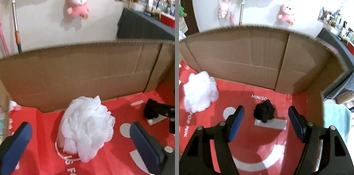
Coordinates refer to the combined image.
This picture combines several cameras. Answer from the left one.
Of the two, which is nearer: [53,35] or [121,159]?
[121,159]

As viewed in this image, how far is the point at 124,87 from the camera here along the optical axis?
255mm

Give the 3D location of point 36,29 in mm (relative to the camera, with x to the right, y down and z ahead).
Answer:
(-415, -485, 897)

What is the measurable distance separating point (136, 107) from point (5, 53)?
3.763 ft

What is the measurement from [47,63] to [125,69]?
135 millimetres

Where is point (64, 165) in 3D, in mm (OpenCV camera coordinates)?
(-36, 127, 174)

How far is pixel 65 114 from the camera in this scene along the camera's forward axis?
0.183 metres

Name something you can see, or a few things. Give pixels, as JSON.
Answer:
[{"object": "white mesh pouf", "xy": [87, 128]}]

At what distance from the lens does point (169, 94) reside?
270mm

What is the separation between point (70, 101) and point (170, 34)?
2.306 ft

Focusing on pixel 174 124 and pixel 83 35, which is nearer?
pixel 174 124

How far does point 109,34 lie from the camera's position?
1.126 metres

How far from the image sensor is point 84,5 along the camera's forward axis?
31.56 inches

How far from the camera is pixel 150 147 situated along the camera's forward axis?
72 millimetres

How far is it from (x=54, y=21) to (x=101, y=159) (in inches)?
39.98

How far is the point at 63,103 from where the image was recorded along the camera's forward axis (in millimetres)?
236

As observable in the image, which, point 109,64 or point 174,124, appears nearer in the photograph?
point 174,124

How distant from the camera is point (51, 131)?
8.45 inches
